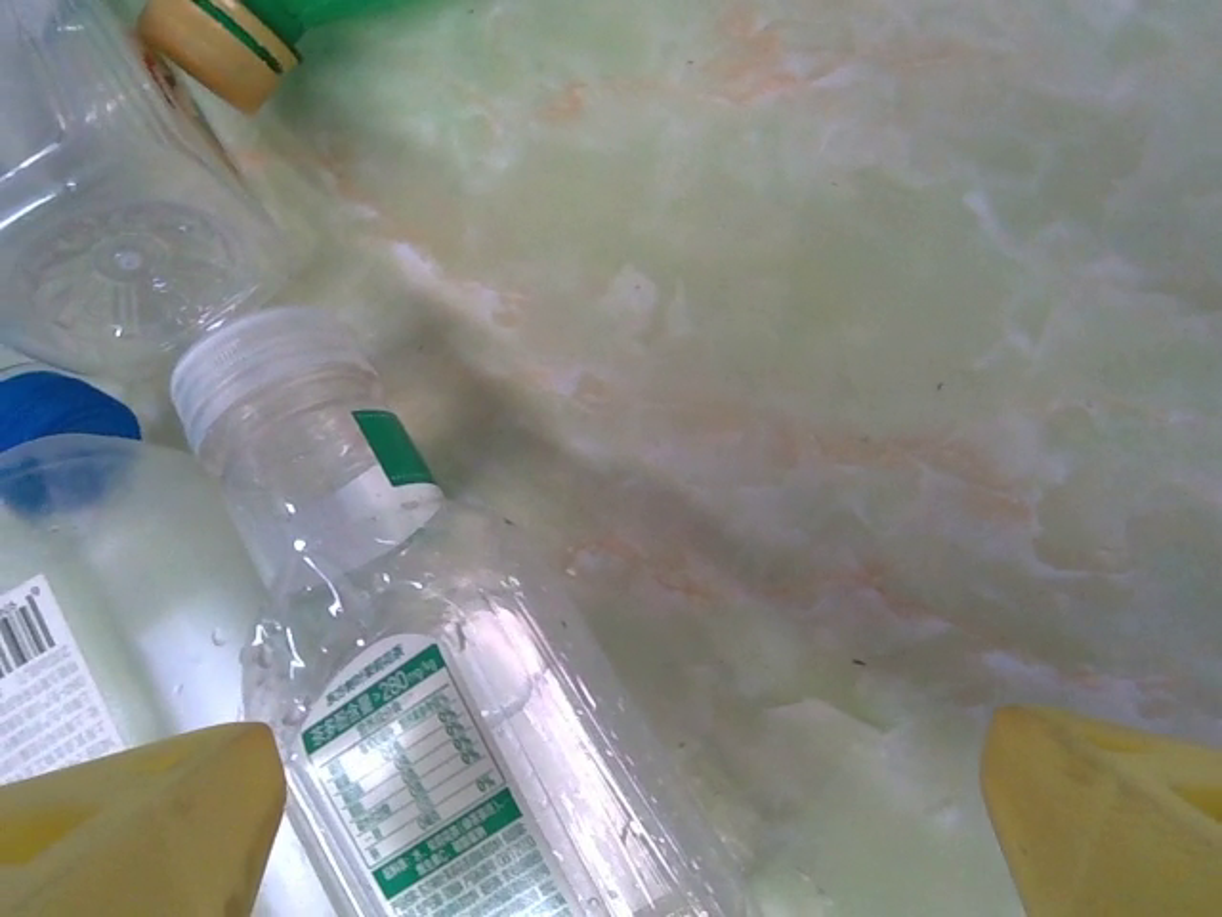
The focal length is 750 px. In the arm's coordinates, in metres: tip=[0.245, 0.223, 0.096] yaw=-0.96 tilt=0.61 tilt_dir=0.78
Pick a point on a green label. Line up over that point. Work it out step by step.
Green label: at (421, 707)
Going straight down, the gripper lands at: (671, 672)
Error right in the image ~ -0.037 m
Error up in the image ~ 0.001 m
Image right, in the arm's axes = (cos(yaw), sin(yaw)) = (cos(-0.96), sin(-0.96)) = (0.574, -0.819)
Image up, in the arm's axes = (-sin(yaw), cos(yaw)) = (0.819, 0.574)
Move = error right * image right + error up * image up = -0.037 * (0.574, -0.819) + 0.001 * (0.819, 0.574) = (-0.020, 0.031) m
New position = tip + move = (0.245, 0.223) + (-0.020, 0.031) = (0.225, 0.254) m
Distance to move = sqrt((-0.020)**2 + 0.031**2) = 0.037 m
Lined up to begin with (within 0.02 m)? 0.037 >= 0.02, so no
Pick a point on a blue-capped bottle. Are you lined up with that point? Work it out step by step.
Blue-capped bottle: at (58, 430)
Going straight down, the gripper lands at: (671, 672)
Error right in the image ~ -0.127 m
Error up in the image ~ 0.056 m
Image right, in the arm's axes = (cos(yaw), sin(yaw)) = (cos(-0.96), sin(-0.96)) = (0.574, -0.819)
Image up, in the arm's axes = (-sin(yaw), cos(yaw)) = (0.819, 0.574)
Move = error right * image right + error up * image up = -0.127 * (0.574, -0.819) + 0.056 * (0.819, 0.574) = (-0.027, 0.136) m
New position = tip + move = (0.245, 0.223) + (-0.027, 0.136) = (0.218, 0.359) m
Distance to move = sqrt((-0.027)**2 + 0.136**2) = 0.139 m
Lined up (within 0.02 m)? 0.139 >= 0.02, so no
